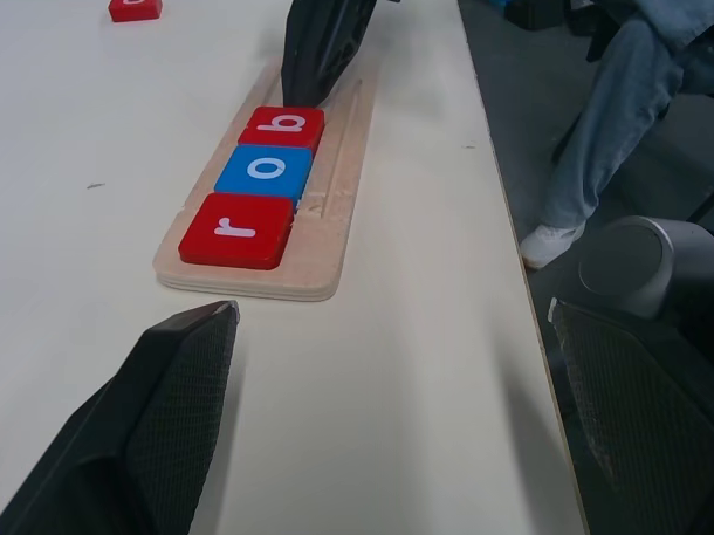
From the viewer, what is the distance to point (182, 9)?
31.0cm

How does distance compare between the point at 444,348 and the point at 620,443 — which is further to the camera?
the point at 444,348

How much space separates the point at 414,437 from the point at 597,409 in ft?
0.152

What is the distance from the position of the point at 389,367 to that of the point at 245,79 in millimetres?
185

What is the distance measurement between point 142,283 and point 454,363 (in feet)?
0.341

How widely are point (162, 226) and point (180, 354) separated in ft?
0.372

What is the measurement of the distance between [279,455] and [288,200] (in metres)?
0.080

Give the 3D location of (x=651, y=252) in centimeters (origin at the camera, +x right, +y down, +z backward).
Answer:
(19.3, -1.0, -29.9)

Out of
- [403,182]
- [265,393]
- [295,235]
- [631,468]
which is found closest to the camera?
[631,468]

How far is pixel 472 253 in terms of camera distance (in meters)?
0.158

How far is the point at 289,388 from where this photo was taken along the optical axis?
0.407ft

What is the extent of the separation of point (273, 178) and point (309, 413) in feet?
0.273

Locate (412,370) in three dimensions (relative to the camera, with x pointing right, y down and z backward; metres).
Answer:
(0.015, 0.029, -0.128)

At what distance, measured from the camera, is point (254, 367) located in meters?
0.130

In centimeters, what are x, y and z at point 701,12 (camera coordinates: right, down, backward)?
(59.7, -44.3, -79.6)

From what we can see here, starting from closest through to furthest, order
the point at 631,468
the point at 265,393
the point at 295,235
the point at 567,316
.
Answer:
the point at 631,468, the point at 567,316, the point at 265,393, the point at 295,235

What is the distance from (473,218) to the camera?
17.1 cm

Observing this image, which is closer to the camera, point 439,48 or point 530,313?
point 530,313

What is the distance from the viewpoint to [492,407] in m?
0.120

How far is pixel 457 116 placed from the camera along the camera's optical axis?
221mm

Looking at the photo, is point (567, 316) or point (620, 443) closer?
point (620, 443)

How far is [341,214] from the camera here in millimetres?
157

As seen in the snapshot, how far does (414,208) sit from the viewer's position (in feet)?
0.582
